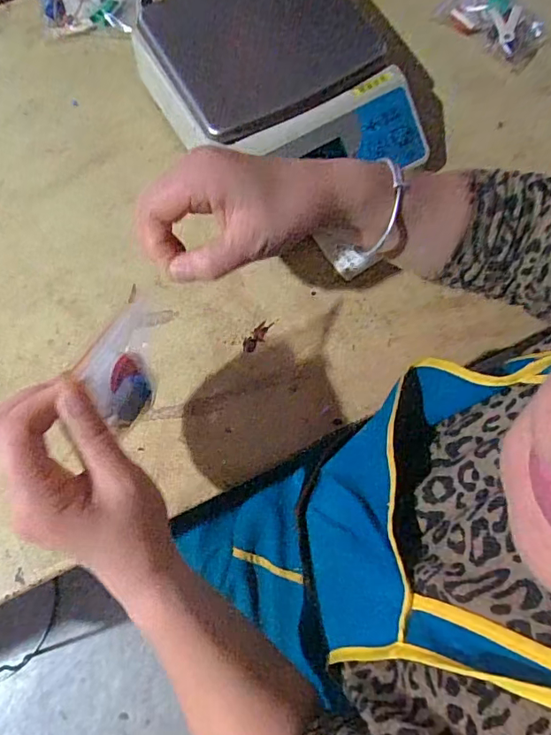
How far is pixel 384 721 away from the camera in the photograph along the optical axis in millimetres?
228

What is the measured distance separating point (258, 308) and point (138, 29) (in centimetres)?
27.0

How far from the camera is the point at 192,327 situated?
1.478 feet

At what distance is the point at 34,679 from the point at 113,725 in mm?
189

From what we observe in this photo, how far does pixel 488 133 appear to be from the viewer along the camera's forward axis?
21.68 inches

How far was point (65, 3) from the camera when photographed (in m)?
0.538

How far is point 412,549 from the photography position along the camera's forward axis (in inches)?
11.84

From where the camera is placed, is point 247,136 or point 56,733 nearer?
point 247,136

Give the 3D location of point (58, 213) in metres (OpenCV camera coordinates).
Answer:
(-0.212, -0.148, 0.476)

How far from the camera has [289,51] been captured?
56.0 cm

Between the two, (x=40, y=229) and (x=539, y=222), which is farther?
(x=40, y=229)

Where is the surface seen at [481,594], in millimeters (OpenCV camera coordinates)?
(94, 106, 230)

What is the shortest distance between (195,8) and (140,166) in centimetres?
15.2

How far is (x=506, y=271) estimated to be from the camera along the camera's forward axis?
0.418 meters

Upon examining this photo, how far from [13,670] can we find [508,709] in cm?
108.6

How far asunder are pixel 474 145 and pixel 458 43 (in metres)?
0.120

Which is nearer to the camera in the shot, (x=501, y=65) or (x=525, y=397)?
(x=525, y=397)

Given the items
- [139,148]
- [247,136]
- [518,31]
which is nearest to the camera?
[247,136]

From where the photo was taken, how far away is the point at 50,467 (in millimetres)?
235

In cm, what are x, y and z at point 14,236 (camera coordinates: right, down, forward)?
(-24.9, -12.3, 46.0)

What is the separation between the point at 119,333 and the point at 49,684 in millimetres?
910

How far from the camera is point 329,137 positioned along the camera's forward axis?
1.526ft

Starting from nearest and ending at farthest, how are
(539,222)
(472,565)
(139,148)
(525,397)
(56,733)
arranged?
(472,565)
(525,397)
(539,222)
(139,148)
(56,733)
